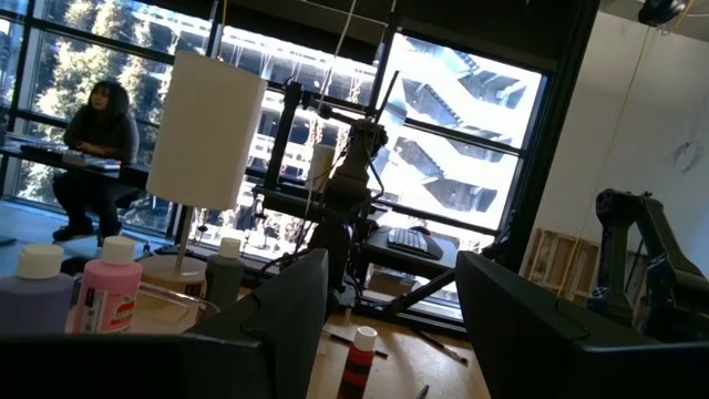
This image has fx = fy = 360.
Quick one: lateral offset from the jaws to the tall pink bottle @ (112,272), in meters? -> Looks like 0.251 meters to the left.
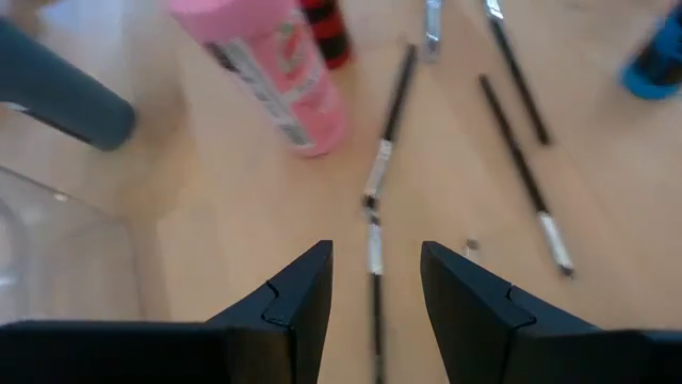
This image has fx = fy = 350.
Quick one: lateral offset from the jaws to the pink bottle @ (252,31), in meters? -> Looks like 0.048 meters to the left.
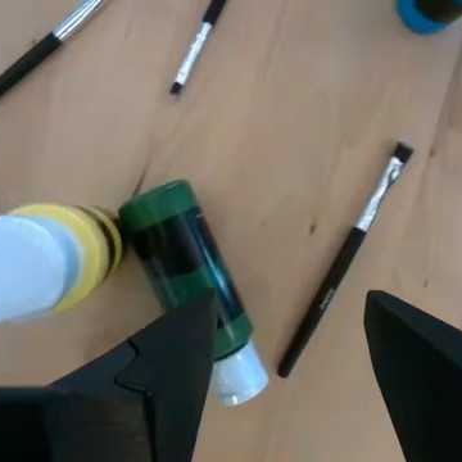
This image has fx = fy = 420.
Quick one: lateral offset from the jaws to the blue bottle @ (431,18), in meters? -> Looks like 0.077 meters to the right.
